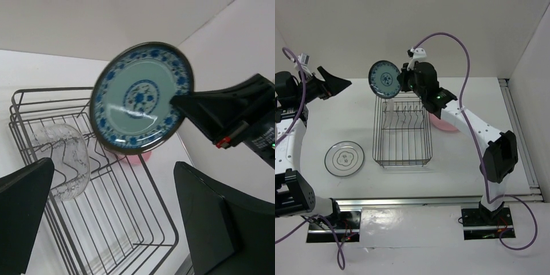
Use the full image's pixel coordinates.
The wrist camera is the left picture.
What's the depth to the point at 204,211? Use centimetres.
About 9.7 centimetres

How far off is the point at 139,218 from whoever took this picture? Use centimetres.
About 60.2 centimetres

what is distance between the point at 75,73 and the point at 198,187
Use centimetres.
About 63.2 centimetres

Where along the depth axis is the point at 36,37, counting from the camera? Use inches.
About 20.8 inches

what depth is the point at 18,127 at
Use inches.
About 18.2 inches

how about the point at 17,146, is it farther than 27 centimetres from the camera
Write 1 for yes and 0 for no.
1

